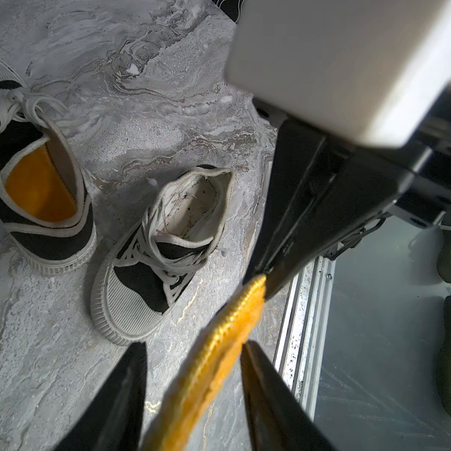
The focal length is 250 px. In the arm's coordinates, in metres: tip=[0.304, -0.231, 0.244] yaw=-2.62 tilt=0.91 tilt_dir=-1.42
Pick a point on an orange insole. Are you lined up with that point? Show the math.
Orange insole: pixel (38, 191)
Spot straight below the gripper: (196, 355)
Gap right in the image ≈ -0.094 m
Gap up in the image ≈ 0.127 m
Image right, in the arm's axes = (cos(yaw), sin(yaw)) = (cos(-2.62), sin(-2.62)) = (-0.867, -0.498)
Image up, in the arm's axes = (-sin(yaw), cos(yaw)) = (0.498, -0.867)
Move = gap right × image right + gap up × image up = -0.094 × (-0.867, -0.498) + 0.127 × (0.498, -0.867) = (0.145, -0.063) m
New position = tip + move = (0.304, -0.231) + (0.145, -0.063) = (0.449, -0.294) m
Length of the move = √(0.145² + (-0.063)²) = 0.158 m
Lined up (within 0.02 m)? 0.158 ≥ 0.02, so no
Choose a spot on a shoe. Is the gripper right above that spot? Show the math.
Shoe: pixel (3, 136)
Spot straight below the gripper: (196, 355)
Gap right in the image ≈ -0.126 m
Gap up in the image ≈ 0.161 m
Image right, in the arm's axes = (cos(yaw), sin(yaw)) = (cos(-2.62), sin(-2.62)) = (-0.867, -0.498)
Image up, in the arm's axes = (-sin(yaw), cos(yaw)) = (0.498, -0.867)
Move = gap right × image right + gap up × image up = -0.126 × (-0.867, -0.498) + 0.161 × (0.498, -0.867) = (0.189, -0.077) m
New position = tip + move = (0.304, -0.231) + (0.189, -0.077) = (0.493, -0.308) m
Length of the move = √(0.189² + (-0.077)²) = 0.204 m
Lined up (within 0.02 m)? 0.204 ≥ 0.02, so no
